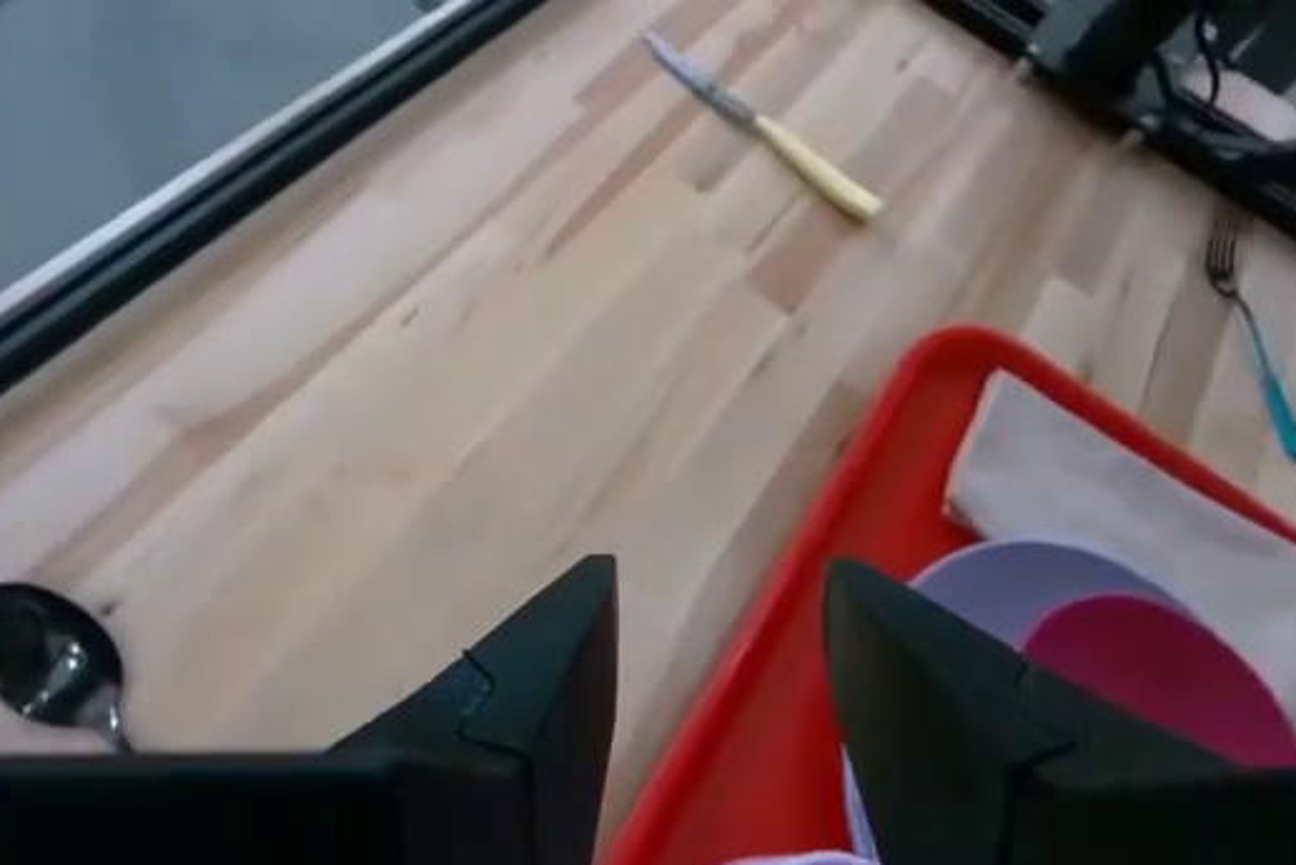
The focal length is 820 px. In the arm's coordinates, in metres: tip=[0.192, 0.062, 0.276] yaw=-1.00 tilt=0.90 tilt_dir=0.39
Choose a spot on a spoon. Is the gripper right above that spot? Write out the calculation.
Spoon: pixel (41, 643)
Spot straight below the gripper: (532, 829)
Gap right in the picture ≈ -0.202 m
Gap up in the picture ≈ 0.059 m
Picture right, in the arm's axes = (cos(yaw), sin(yaw)) = (cos(-1.00), sin(-1.00)) = (0.540, -0.841)
Picture up, in the arm's axes = (-sin(yaw), cos(yaw)) = (0.841, 0.540)
Move = gap right × picture right + gap up × picture up = -0.202 × (0.540, -0.841) + 0.059 × (0.841, 0.540) = (-0.059, 0.202) m
Goal = tip + move = (0.192, 0.062) + (-0.059, 0.202) = (0.133, 0.264) m
Length of the move = √((-0.059)² + 0.202²) = 0.210 m
Lined up (within 0.02 m)? 0.210 ≥ 0.02, so no
